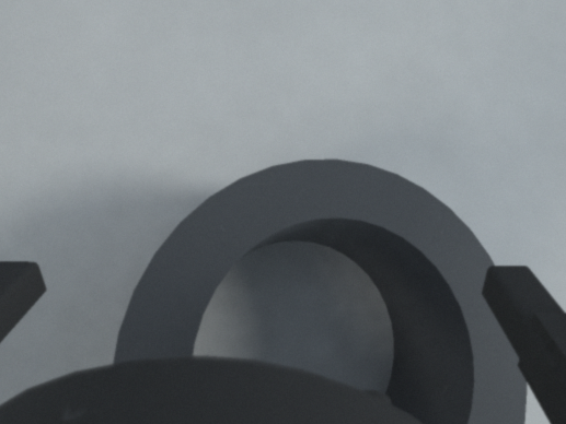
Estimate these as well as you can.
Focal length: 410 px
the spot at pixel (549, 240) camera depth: 18.6 centimeters
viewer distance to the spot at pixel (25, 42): 15.4 centimeters
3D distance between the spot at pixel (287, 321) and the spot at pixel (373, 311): 3.5 centimeters
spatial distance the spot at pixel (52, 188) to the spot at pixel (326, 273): 10.2 centimeters
